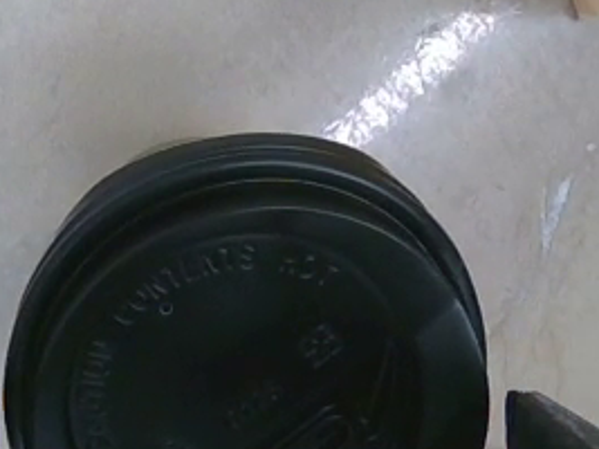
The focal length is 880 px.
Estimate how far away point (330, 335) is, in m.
0.145
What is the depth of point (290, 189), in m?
0.139
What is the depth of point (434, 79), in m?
0.262
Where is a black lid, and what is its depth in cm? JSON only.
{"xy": [247, 396], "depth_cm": 14.6}
